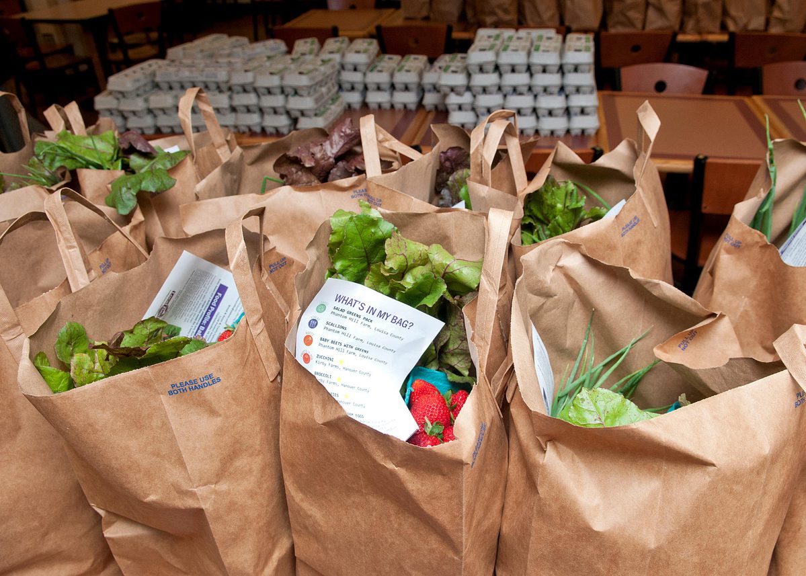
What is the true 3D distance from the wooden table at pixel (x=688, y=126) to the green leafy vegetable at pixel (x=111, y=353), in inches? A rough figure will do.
72 in.
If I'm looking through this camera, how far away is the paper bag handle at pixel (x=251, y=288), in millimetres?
1106 mm.
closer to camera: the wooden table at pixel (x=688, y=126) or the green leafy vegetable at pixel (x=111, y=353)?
The green leafy vegetable.
